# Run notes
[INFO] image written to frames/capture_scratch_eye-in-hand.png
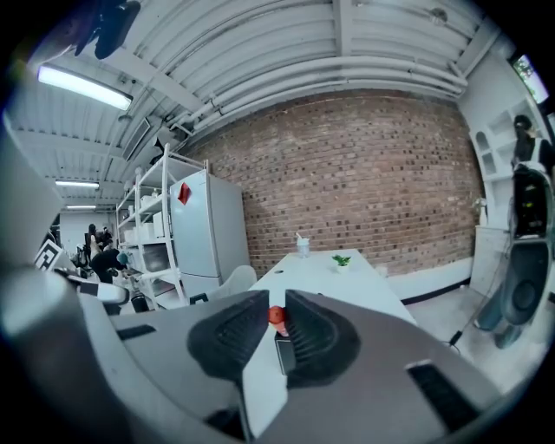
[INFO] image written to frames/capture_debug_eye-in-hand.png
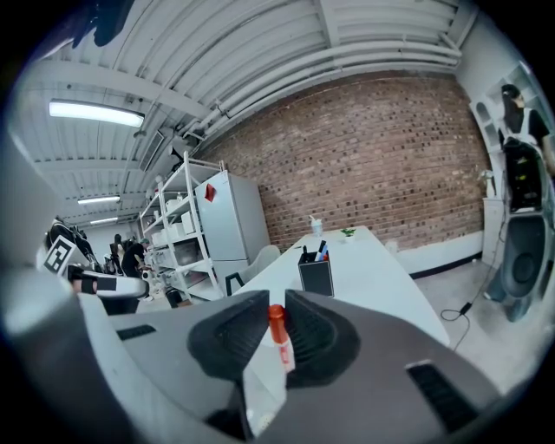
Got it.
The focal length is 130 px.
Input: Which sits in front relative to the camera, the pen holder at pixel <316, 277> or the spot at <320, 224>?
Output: pen holder at pixel <316, 277>
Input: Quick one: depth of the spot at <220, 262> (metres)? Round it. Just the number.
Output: 1.3
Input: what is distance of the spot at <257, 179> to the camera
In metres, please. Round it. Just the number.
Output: 1.7
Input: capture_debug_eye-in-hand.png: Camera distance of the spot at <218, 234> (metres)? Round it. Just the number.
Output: 1.2
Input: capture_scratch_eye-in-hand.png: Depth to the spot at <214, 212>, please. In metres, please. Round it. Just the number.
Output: 1.0
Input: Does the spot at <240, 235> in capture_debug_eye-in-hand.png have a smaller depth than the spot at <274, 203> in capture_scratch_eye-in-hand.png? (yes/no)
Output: yes
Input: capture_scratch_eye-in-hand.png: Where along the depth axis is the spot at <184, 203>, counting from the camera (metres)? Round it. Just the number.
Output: 1.0
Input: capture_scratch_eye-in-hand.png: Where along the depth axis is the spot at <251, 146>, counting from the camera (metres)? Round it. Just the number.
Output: 1.5
